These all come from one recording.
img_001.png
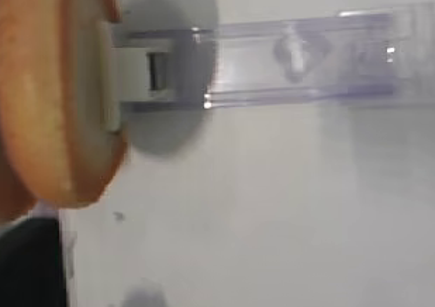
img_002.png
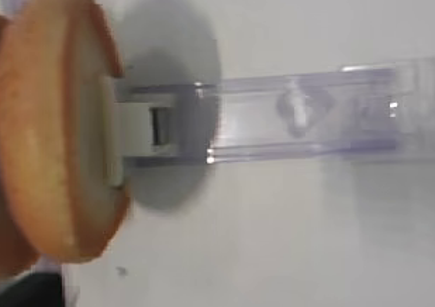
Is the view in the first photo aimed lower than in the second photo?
Yes.
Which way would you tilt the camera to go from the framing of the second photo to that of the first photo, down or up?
Down.
